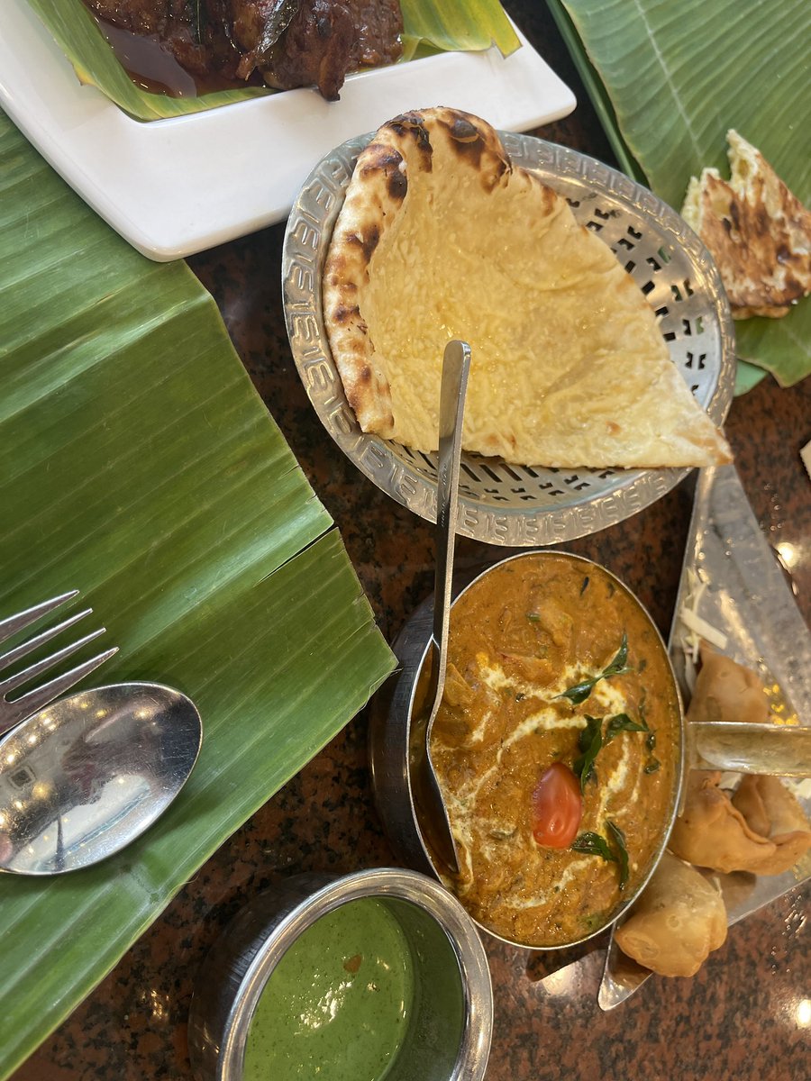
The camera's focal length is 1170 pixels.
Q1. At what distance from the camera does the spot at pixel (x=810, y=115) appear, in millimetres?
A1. about 600 mm

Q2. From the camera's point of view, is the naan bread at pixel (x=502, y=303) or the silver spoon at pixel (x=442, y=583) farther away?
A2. the naan bread

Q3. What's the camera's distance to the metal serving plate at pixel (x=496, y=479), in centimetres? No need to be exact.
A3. about 46 cm

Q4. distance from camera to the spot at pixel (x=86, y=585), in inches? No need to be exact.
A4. about 15 in

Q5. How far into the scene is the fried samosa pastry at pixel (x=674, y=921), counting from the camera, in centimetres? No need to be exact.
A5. about 48 cm

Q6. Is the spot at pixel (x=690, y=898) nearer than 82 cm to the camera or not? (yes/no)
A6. yes

